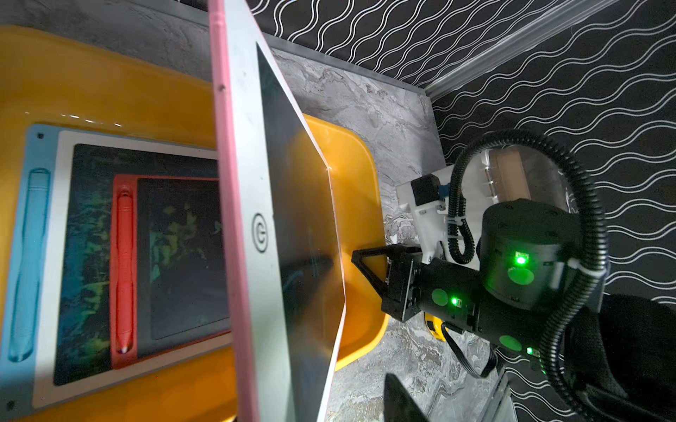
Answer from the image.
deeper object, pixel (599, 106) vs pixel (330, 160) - pixel (599, 106)
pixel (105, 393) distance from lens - 17.5 centimetres
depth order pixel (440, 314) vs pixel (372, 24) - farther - pixel (372, 24)
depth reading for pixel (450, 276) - 26.6 centimetres
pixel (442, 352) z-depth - 48.1 centimetres
